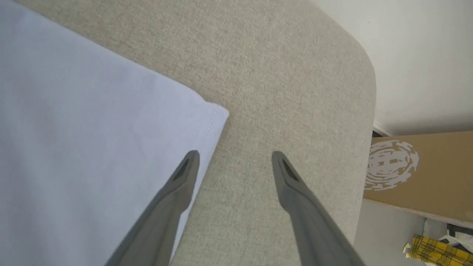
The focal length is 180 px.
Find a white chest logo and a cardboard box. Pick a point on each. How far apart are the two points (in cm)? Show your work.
White chest logo: at (393, 162), depth: about 60.8 cm
Cardboard box: at (419, 174), depth: about 53.0 cm
Difference in the image plane: about 3.3 cm
Depth difference = 60.8 - 53.0 = 7.8 cm
Straight-line distance = sqrt(difference in the image plane^2 + depth difference^2) = sqrt(3.3^2 + 7.8^2) = 8.5 cm
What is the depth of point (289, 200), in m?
0.079
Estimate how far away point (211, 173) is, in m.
0.151
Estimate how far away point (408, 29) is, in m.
0.321
